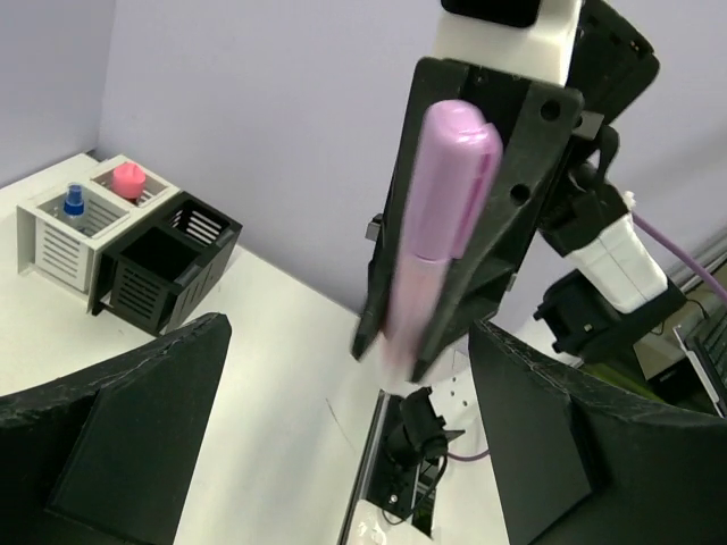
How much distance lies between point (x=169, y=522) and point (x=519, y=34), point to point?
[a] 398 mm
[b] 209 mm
[b] 209 mm
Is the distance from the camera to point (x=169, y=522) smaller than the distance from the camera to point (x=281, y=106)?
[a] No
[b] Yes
[b] Yes
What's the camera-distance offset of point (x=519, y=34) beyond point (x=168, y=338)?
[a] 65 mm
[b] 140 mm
[a] 65 mm
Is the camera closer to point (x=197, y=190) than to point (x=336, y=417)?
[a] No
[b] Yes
[a] No
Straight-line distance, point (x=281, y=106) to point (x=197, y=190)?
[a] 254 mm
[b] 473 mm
[a] 254 mm
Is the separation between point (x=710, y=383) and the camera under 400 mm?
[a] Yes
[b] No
[b] No
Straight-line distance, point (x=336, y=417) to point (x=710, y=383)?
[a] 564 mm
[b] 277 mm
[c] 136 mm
[a] 564 mm
